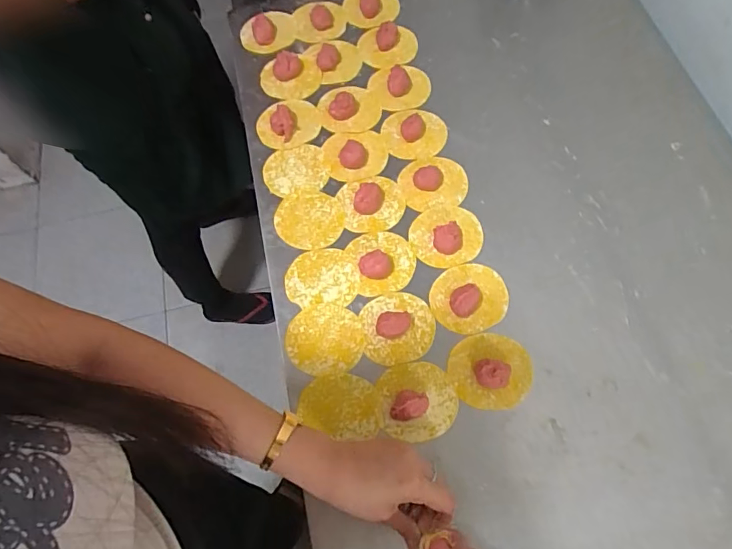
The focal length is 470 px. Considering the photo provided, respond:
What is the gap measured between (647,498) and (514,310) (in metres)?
0.216

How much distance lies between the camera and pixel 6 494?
17.6 centimetres

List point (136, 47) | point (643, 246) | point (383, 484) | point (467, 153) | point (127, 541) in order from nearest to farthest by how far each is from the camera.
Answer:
1. point (127, 541)
2. point (383, 484)
3. point (643, 246)
4. point (467, 153)
5. point (136, 47)

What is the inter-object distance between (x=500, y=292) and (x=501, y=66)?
35.4cm

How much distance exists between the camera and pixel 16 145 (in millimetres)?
1430

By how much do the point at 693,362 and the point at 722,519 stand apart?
146 millimetres

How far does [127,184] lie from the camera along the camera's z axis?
41.70 inches

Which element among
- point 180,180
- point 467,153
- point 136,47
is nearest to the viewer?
point 467,153

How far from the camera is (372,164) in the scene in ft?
2.007

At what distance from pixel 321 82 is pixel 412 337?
0.388 metres

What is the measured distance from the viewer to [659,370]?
19.31 inches

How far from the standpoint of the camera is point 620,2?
69.0 centimetres

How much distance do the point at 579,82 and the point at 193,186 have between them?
79.7 centimetres

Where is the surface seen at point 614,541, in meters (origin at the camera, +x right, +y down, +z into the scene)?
(0.230, 0.247, 0.437)

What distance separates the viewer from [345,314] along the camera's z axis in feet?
1.750

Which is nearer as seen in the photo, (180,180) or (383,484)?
(383,484)

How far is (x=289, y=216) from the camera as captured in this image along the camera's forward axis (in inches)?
23.19

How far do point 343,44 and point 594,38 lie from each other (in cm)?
36.9

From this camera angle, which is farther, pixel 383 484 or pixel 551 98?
pixel 551 98

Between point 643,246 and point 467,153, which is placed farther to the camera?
point 467,153

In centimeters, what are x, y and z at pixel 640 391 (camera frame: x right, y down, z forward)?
(28.1, 12.0, 48.4)

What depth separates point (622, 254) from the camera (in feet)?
1.784

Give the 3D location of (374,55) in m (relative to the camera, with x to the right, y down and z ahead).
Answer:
(0.012, -0.317, 0.685)
